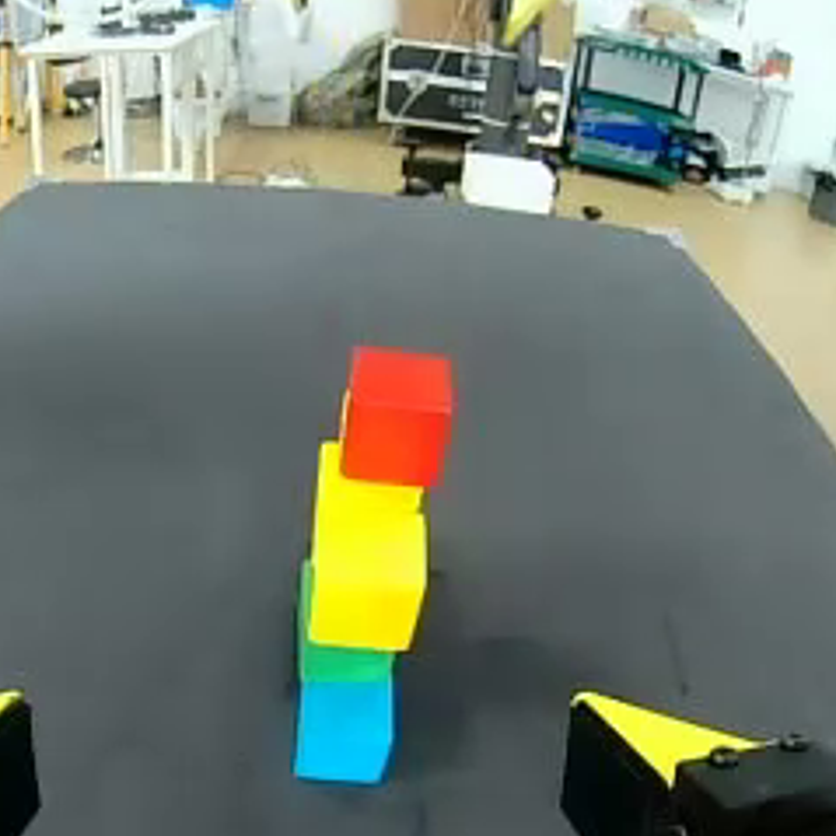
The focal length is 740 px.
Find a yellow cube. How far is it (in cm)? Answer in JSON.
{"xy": [369, 557], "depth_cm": 20.3}
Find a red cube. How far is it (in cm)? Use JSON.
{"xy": [400, 393], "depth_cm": 21.6}
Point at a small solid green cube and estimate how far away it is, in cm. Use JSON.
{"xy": [316, 662], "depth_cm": 22.9}
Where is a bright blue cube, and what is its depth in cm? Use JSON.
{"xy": [348, 725], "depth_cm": 22.5}
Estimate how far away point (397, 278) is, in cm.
55.7
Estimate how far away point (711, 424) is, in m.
0.43
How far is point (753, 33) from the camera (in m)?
3.49
